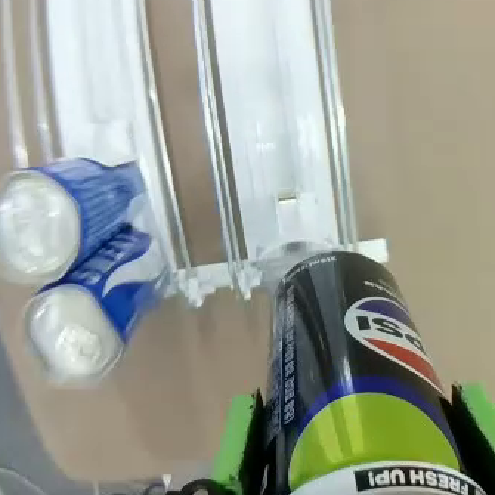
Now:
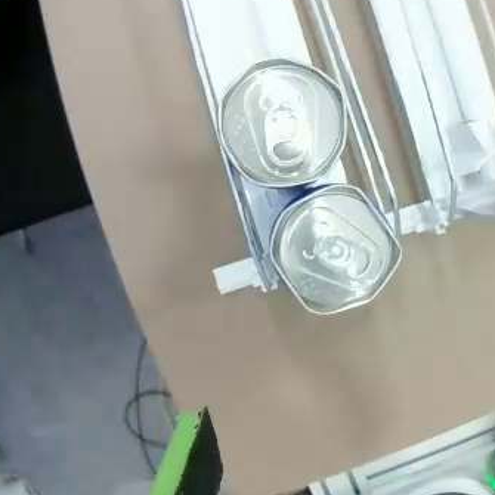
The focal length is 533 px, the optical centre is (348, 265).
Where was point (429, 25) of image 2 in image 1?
[272, 89]
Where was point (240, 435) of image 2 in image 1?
[69, 429]
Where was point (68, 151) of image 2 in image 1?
hidden
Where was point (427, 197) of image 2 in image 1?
[244, 257]
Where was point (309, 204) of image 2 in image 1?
[48, 299]
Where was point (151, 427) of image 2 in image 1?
hidden
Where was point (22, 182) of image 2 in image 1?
out of view
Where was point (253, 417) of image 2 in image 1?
[79, 417]
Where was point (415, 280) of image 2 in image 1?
[227, 329]
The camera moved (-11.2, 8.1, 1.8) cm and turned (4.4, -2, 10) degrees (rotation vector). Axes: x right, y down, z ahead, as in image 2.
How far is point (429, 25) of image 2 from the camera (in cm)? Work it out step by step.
In image 1: (272, 89)
Lens distortion: too large to triangulate
Estimated depth ≈ 33.6 cm
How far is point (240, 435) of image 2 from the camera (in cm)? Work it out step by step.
In image 1: (69, 429)
Lens distortion: too large to triangulate
Estimated depth ≈ 36.7 cm
